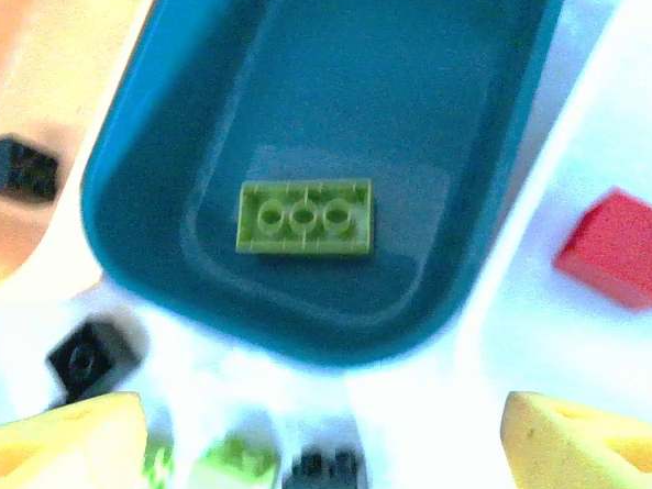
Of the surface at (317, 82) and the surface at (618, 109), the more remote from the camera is the surface at (317, 82).
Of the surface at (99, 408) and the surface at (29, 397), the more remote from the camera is the surface at (29, 397).
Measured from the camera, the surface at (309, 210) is 20.7 cm away.
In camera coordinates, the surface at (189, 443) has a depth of 21.8 cm.
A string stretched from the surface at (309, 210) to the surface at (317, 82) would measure 8.2 cm.
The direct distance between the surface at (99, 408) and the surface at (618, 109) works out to 24.1 cm.
